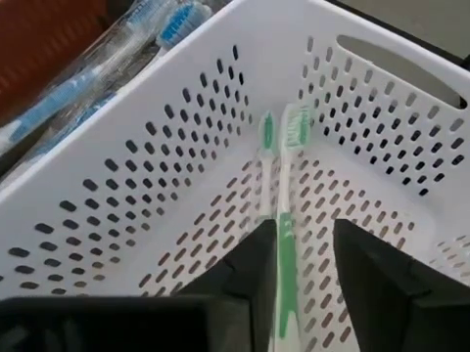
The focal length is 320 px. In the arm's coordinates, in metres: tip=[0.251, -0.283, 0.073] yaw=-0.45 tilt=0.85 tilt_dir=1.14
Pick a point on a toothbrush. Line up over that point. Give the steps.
Toothbrush: at (297, 116)
Where the gripper would land: (295, 273)
Error right in the picture ≈ 0.002 m
Error up in the picture ≈ 0.090 m
Picture right, in the arm's axes = (cos(yaw), sin(yaw)) = (cos(-0.45), sin(-0.45)) = (0.900, -0.435)
Picture up, in the arm's axes = (-sin(yaw), cos(yaw)) = (0.435, 0.900)
Move = error right × picture right + error up × picture up = 0.002 × (0.900, -0.435) + 0.090 × (0.435, 0.900) = (0.041, 0.080) m
Goal = tip + move = (0.251, -0.283) + (0.041, 0.080) = (0.292, -0.203) m
Distance to move = √(0.041² + 0.080²) = 0.090 m
Lined up already (within 0.02 m)? 0.090 ≥ 0.02, so no
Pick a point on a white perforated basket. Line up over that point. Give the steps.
White perforated basket: at (455, 180)
Where the gripper would land: (295, 273)
Error right in the picture ≈ 0.072 m
Error up in the picture ≈ 0.033 m
Picture right, in the arm's axes = (cos(yaw), sin(yaw)) = (cos(-0.45), sin(-0.45)) = (0.900, -0.435)
Picture up, in the arm's axes = (-sin(yaw), cos(yaw)) = (0.435, 0.900)
Move = error right × picture right + error up × picture up = 0.072 × (0.900, -0.435) + 0.033 × (0.435, 0.900) = (0.079, -0.002) m
Goal = tip + move = (0.251, -0.283) + (0.079, -0.002) = (0.330, -0.285) m
Distance to move = √(0.079² + (-0.002)²) = 0.079 m
Lined up already (within 0.02 m)? 0.079 ≥ 0.02, so no
